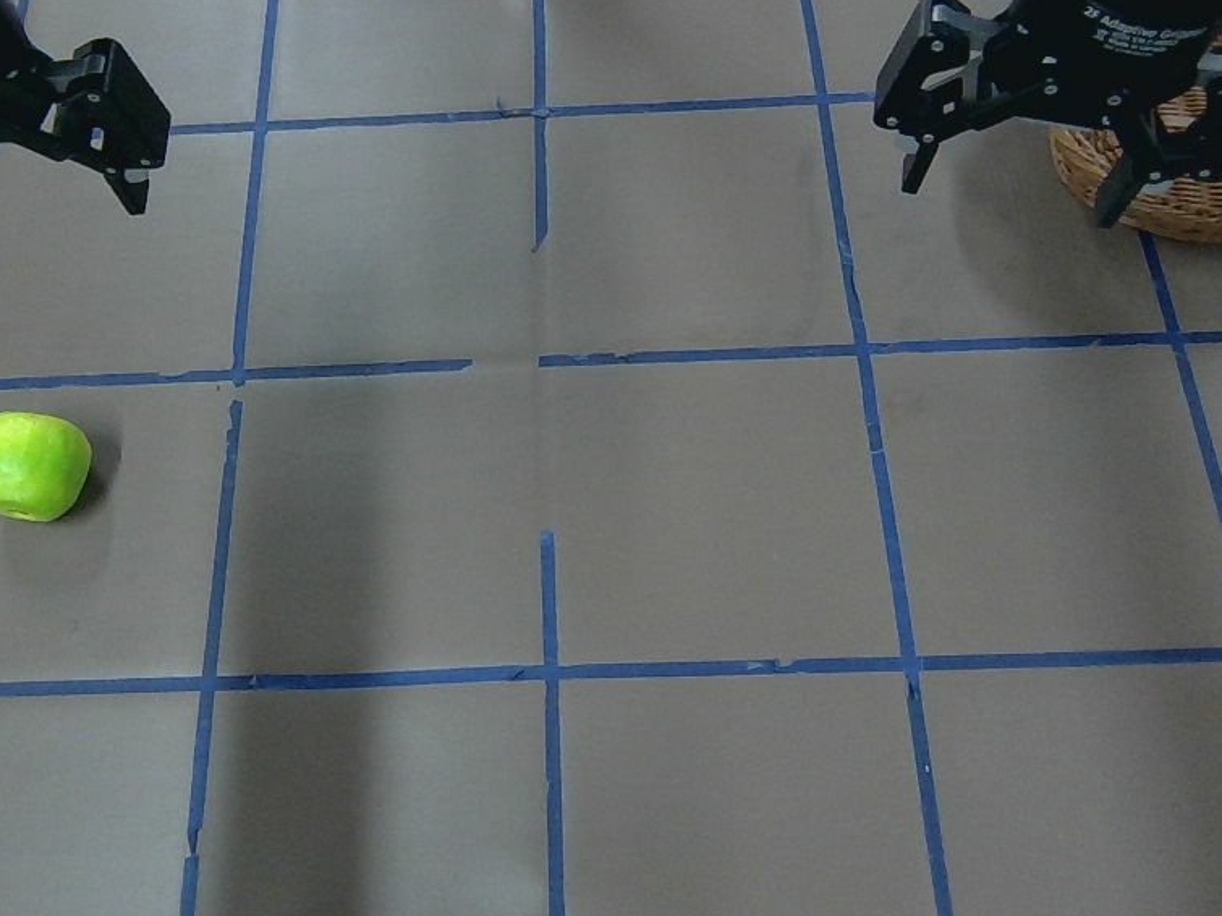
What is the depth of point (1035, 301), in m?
0.881
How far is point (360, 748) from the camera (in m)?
0.770
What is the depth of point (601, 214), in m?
0.937
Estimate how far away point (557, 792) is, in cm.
75.1
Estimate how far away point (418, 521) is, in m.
0.835
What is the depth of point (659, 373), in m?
0.872
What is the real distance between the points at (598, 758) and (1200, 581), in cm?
44.0
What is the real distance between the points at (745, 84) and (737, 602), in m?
0.455
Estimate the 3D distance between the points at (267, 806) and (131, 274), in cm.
44.3
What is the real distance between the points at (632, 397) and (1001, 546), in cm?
28.4
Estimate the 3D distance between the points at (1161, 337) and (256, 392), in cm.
70.0
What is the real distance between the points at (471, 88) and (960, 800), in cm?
67.7
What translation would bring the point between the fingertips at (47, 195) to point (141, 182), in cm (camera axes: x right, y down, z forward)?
5.5, -0.2, -2.5
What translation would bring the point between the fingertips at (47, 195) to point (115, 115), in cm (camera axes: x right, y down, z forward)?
6.3, -2.0, -8.2
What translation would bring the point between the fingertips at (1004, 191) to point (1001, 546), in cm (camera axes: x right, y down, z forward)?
10.6, 21.0, 25.3
